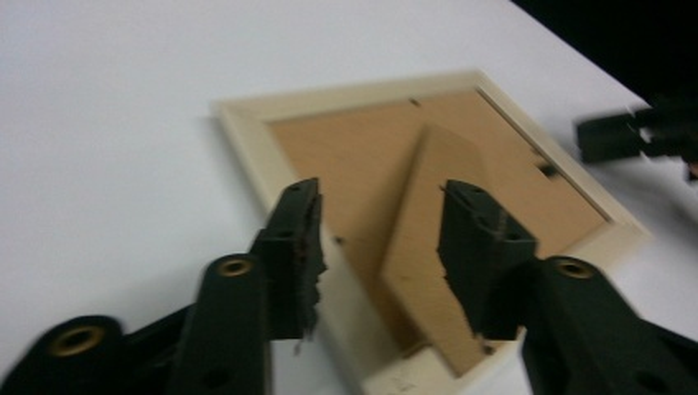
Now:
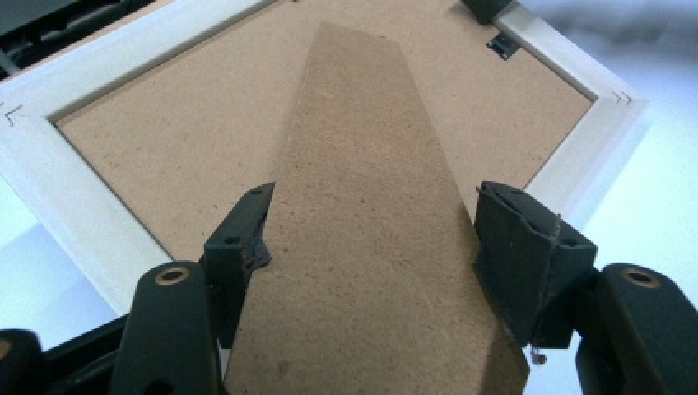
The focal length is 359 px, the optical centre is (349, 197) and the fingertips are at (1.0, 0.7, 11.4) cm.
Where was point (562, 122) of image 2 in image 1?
[583, 227]
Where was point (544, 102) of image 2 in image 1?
[572, 211]
